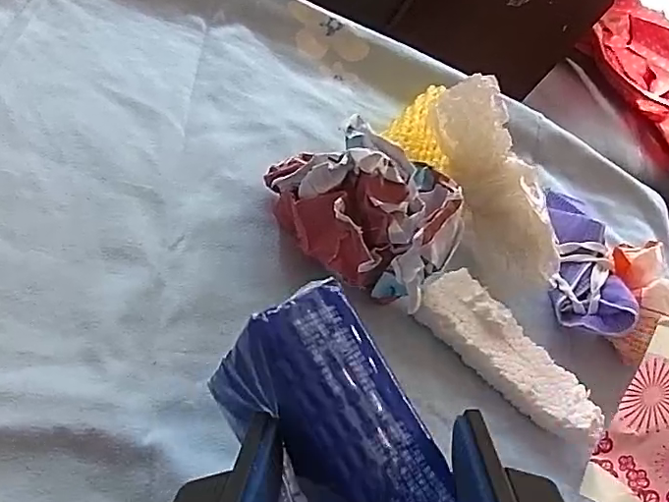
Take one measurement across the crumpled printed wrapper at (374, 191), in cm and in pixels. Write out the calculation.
True size ≈ 5.1 cm
Opposite edges: (323, 266), (402, 150)
Size in the image = sqrt((402 - 323)^2 + (266 - 150)^2) = 140 px
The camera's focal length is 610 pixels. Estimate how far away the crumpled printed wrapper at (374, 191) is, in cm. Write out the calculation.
Depth = focal length * true size / size in the image = 610 * 5.1 / 140 = 22.2 cm
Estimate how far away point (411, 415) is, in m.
0.121
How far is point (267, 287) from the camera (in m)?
0.218
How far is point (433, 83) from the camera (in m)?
0.331
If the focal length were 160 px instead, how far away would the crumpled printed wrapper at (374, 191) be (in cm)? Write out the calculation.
Depth = focal length * true size / size in the image = 160 * 5.1 / 140 = 5.8 cm
